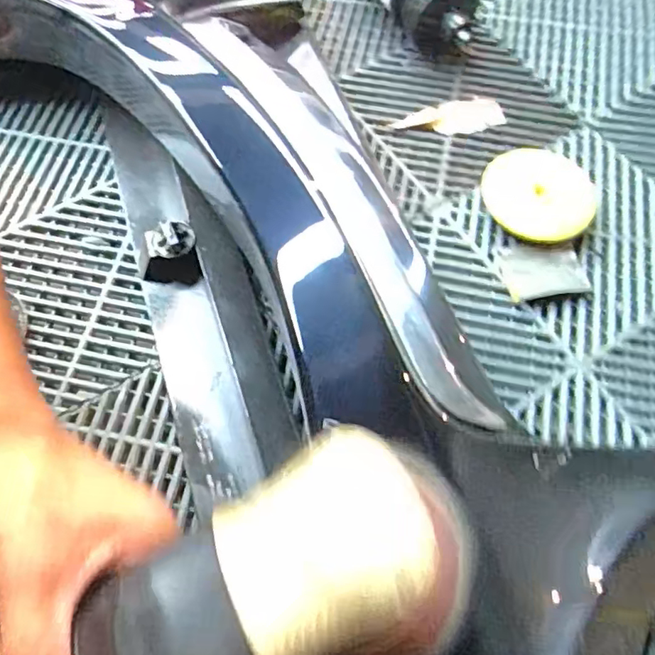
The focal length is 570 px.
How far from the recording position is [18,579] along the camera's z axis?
0.723ft

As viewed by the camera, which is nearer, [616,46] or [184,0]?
[184,0]

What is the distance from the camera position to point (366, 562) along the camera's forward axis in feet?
0.646

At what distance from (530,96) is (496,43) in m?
0.081

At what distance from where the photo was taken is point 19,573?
0.725ft

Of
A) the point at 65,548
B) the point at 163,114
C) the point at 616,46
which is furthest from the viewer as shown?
the point at 616,46

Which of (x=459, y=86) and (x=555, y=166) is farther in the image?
(x=459, y=86)

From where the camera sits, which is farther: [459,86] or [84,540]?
[459,86]

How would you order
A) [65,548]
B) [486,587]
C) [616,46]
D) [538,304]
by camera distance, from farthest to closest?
1. [616,46]
2. [538,304]
3. [486,587]
4. [65,548]

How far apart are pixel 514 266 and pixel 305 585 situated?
1.285 ft

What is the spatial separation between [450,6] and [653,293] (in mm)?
344

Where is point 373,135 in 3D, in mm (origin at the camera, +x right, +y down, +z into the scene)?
(47, -197, 584)

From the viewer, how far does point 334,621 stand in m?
0.192

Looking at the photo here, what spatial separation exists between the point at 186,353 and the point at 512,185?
33.9cm

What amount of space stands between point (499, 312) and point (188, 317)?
27.5cm

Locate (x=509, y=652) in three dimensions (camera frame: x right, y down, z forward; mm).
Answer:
(94, 168, 293)

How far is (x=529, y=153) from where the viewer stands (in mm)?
553

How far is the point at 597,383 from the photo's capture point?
477mm

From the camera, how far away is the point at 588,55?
2.066ft

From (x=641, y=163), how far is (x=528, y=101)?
0.132m

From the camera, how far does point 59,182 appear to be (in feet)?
1.858

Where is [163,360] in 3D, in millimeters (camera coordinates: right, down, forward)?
(-140, 28, 484)

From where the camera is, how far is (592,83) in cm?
61.6
